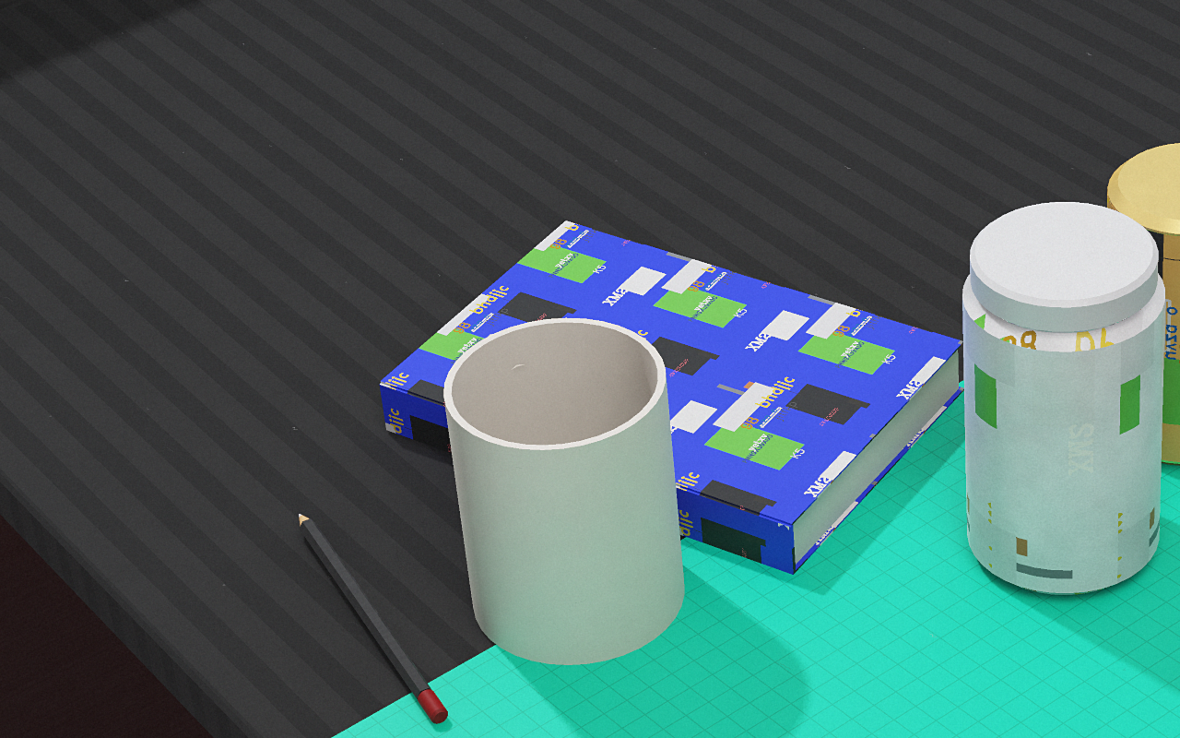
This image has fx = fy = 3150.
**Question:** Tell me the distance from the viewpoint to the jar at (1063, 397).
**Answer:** About 119 centimeters

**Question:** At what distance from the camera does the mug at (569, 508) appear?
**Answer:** About 120 centimeters

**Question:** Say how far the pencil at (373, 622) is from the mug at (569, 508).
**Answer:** About 11 centimeters

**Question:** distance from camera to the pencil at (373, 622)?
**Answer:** About 127 centimeters

